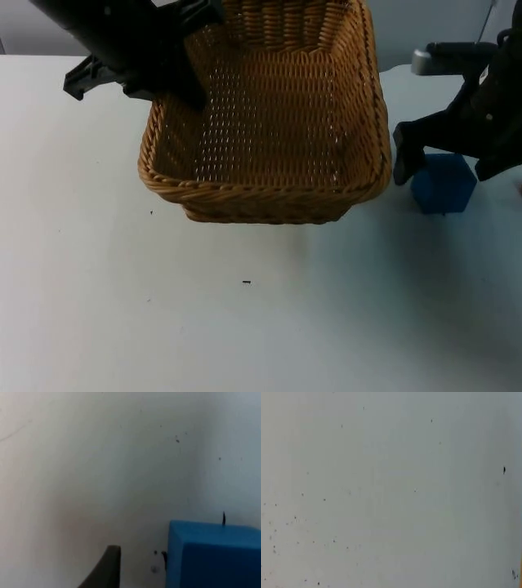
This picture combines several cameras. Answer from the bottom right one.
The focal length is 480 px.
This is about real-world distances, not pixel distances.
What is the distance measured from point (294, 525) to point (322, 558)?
21 millimetres

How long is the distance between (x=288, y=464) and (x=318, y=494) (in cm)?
1.9

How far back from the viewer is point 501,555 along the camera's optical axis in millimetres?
279

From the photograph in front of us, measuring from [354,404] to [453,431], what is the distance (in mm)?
59

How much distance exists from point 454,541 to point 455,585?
2.4 centimetres

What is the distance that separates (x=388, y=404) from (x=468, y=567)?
99mm

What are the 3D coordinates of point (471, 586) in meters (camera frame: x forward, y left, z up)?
(0.268, -0.045, -0.054)

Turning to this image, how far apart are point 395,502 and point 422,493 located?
17mm

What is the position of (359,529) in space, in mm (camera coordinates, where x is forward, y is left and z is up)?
(235, 16, -19)

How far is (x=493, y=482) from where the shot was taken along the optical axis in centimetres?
27.8

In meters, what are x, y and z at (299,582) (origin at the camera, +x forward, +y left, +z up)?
(0.222, 0.042, -0.042)

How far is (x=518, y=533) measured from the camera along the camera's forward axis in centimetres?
28.6

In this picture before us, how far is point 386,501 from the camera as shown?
0.242 m

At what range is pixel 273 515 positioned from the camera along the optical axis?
217 mm

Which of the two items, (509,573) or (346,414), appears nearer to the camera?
(346,414)

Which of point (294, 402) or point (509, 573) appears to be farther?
point (509, 573)

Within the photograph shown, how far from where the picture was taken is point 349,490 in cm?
23.3

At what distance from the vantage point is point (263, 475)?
21.5 centimetres

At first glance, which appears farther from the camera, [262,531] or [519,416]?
[519,416]

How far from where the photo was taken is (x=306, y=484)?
0.224m

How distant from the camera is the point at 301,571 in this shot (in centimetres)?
22.2
